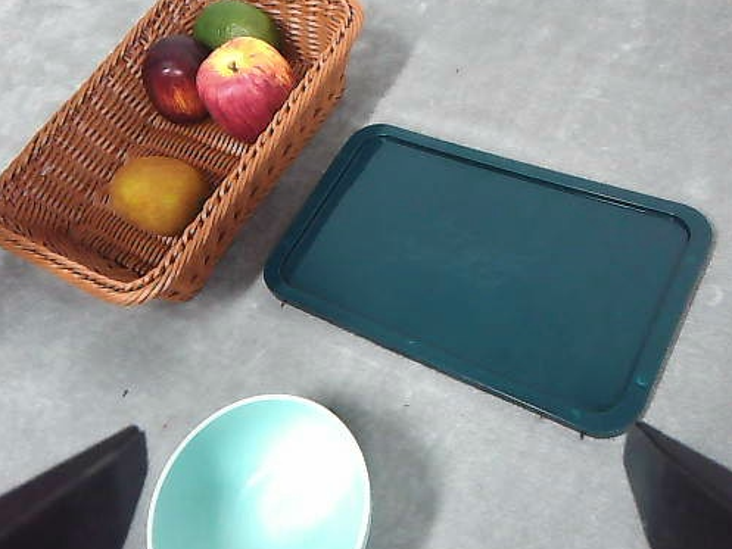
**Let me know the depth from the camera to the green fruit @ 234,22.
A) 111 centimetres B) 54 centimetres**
B) 54 centimetres

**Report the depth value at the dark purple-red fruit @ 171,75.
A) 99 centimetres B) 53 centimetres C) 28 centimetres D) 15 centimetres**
B) 53 centimetres

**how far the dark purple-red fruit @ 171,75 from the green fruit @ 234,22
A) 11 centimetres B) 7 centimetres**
B) 7 centimetres

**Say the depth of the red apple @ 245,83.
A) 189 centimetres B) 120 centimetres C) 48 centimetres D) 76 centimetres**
C) 48 centimetres

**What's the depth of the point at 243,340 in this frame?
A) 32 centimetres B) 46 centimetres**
B) 46 centimetres

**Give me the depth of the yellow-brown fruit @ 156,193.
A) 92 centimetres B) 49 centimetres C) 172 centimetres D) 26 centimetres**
B) 49 centimetres

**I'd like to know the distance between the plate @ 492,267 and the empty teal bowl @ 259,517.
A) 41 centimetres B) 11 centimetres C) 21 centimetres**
C) 21 centimetres

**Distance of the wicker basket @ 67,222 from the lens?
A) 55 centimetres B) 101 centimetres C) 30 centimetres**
A) 55 centimetres

